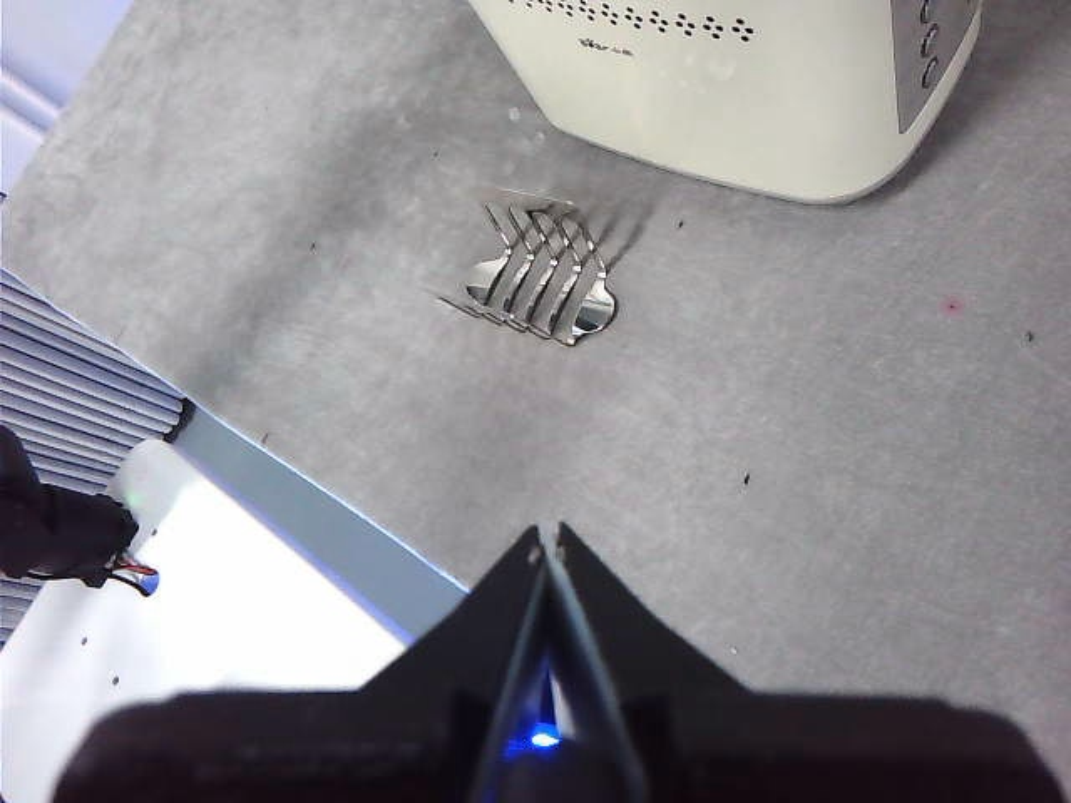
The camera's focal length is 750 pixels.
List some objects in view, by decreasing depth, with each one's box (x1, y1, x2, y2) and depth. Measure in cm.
1. metal toast rack: [442, 192, 617, 346]; 49.4 cm
2. cream toaster: [470, 0, 982, 202]; 34.0 cm

